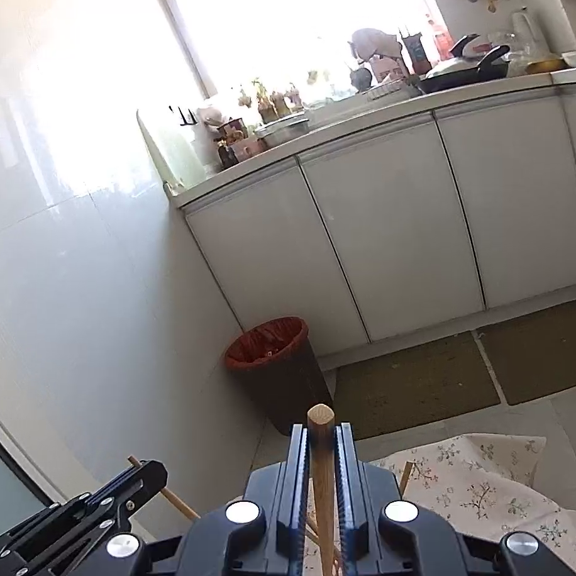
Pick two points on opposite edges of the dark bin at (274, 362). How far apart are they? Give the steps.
Actual span ≈ 22.6 cm
Edge pixels: (249, 396), (313, 350)
Span in the image = √((313 - 249)² + (396 - 350)²) = 79 px
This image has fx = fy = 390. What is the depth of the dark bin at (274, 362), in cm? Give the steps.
Depth = focal length · actual span / span in the image = 390 · 22.6 / 79 = 111.6 cm
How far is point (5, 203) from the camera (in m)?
0.504
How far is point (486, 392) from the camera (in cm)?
101.2
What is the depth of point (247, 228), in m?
1.117
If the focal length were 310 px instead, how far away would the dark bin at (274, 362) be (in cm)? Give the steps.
Depth = focal length · actual span / span in the image = 310 · 22.6 / 79 = 88.7 cm
